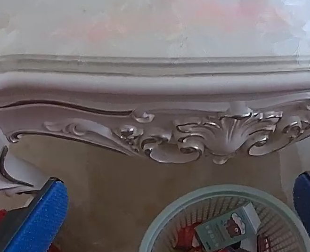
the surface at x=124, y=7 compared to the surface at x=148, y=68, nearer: The surface at x=148, y=68.
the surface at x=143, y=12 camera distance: 25.5 cm.
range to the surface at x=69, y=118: 33.0 cm.
